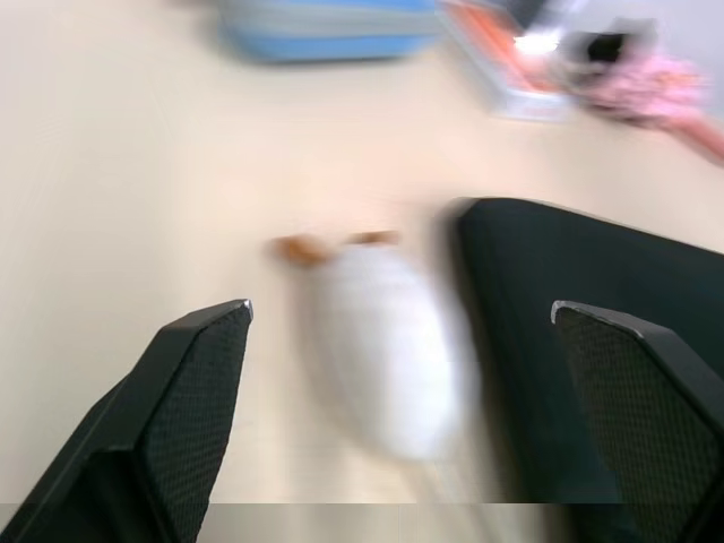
Compute the depth of point (x=309, y=485) in camera coordinates. (Unit: cm) Answer in a sentence.
Answer:
Its depth is about 16.1 cm.
Give me the depth of point (x=306, y=352). (Unit: cm) Answer in a sentence.
Answer:
The camera is 19.2 cm from point (x=306, y=352).
What depth would a depth sensor at the camera report for point (x=309, y=468)? (Unit: cm) Answer in a sentence.
Answer:
It's 16.4 cm away.
Which lies at a shorter distance from the camera: point (x=419, y=444) or point (x=414, y=285)? Answer in a sentence.
Answer:
That would be point (x=419, y=444).
